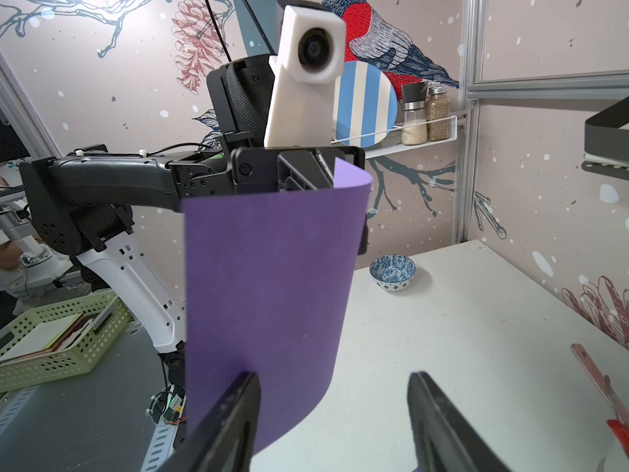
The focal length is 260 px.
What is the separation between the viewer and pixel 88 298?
80.9 centimetres

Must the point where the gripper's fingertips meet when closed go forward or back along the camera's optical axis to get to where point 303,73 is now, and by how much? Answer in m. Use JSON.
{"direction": "forward", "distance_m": 0.063}

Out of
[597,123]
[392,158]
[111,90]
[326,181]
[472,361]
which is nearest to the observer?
[326,181]

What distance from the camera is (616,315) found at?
18.44 inches

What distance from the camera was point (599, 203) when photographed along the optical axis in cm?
46.5

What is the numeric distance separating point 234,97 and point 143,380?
0.635 metres

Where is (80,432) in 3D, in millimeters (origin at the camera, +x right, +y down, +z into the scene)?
(-445, 350, 541)

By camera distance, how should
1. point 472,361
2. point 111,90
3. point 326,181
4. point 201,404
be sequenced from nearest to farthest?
point 201,404
point 326,181
point 472,361
point 111,90

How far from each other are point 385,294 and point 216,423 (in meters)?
0.659

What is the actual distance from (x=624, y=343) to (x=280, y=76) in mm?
731

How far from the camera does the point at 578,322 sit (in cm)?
50.4

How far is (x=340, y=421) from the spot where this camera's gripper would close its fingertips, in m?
0.436

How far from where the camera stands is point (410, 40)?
638 millimetres

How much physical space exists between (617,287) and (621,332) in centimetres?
8.2

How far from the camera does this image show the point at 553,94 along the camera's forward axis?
1.496 feet

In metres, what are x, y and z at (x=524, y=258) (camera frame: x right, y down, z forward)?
(0.549, 0.055, 0.655)

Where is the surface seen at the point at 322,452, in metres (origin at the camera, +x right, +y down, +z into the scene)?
(0.015, 0.319, 0.421)

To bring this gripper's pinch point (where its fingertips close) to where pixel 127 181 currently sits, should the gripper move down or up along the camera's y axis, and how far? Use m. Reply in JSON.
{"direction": "up", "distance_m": 0.108}

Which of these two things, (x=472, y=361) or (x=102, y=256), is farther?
(x=472, y=361)

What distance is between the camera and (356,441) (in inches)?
16.69

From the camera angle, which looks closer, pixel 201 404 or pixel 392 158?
pixel 201 404

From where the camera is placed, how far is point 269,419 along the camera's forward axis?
0.107 meters

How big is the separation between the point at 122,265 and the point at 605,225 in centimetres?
83.7

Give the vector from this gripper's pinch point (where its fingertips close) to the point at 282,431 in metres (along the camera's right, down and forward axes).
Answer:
(-0.020, 0.028, 0.020)

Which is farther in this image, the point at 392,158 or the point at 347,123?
the point at 392,158

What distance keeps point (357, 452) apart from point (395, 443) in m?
0.060

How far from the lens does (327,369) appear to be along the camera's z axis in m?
0.125
